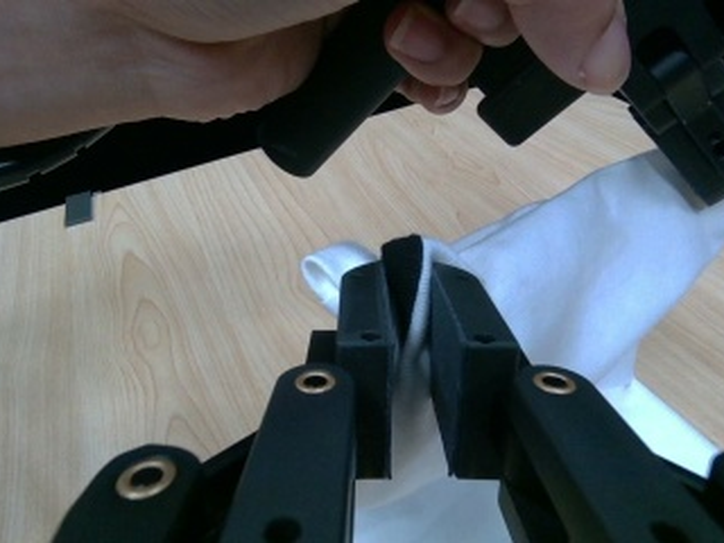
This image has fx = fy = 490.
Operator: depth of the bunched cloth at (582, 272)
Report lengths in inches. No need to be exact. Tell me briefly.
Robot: The bunched cloth at (582, 272) appears at a camera distance of 6 in.
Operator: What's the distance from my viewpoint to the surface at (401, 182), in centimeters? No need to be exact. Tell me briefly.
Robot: Seen from the camera, the surface at (401, 182) lies at a depth of 41 cm.
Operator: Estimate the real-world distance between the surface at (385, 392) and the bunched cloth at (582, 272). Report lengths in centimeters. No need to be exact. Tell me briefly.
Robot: The 3D distance between the surface at (385, 392) and the bunched cloth at (582, 272) comes to 9 cm.
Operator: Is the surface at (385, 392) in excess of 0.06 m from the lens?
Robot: Yes
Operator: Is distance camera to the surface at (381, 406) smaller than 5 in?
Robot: Yes
